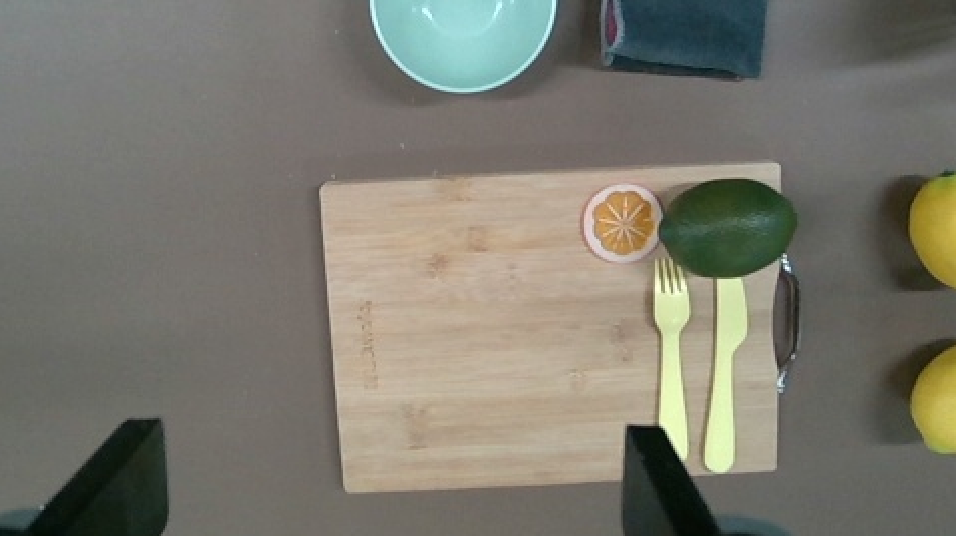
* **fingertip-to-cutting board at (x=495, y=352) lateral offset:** right 5 cm
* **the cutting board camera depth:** 58 cm
